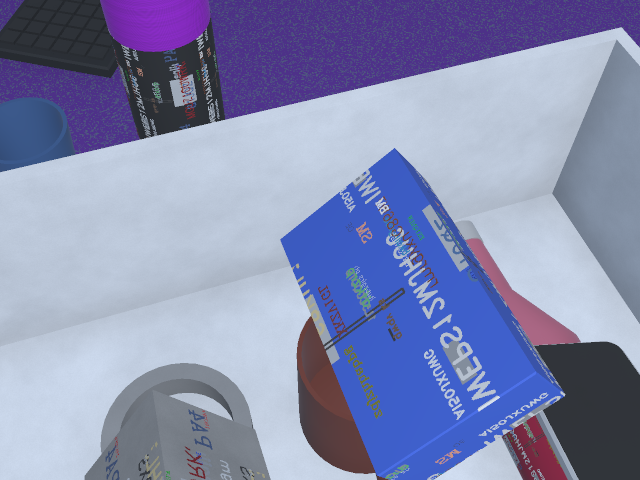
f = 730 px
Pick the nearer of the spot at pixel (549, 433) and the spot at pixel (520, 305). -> The spot at pixel (549, 433), by the look of it.
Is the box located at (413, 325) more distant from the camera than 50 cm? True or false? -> false
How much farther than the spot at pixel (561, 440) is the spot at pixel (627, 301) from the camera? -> It's 17.4 cm deeper.
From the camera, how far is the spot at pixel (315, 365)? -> I'd say 51.8 cm.
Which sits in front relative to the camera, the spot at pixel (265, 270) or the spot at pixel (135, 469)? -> It looks like the spot at pixel (135, 469) is nearer.
